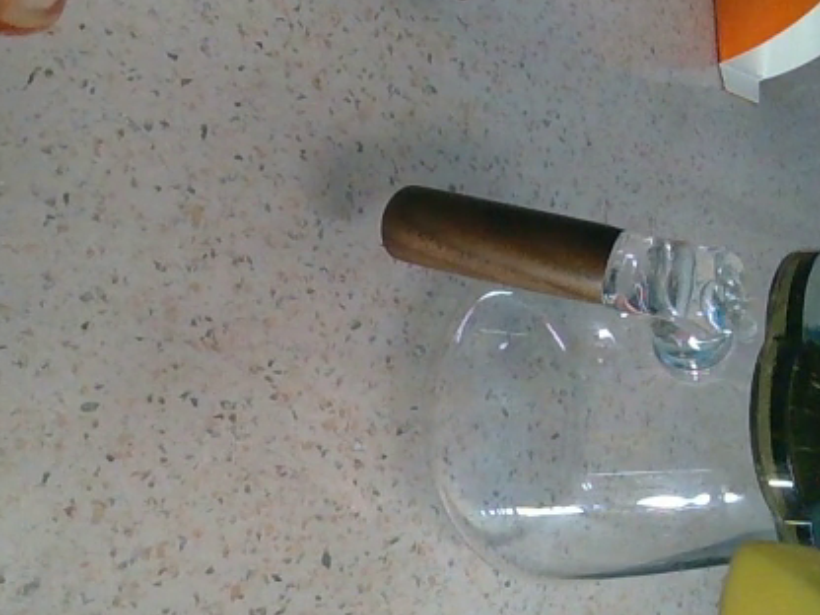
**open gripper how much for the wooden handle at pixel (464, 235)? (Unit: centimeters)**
2.0 centimeters

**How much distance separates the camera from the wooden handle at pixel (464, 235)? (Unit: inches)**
8.0 inches

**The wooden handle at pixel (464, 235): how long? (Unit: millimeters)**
61 millimeters

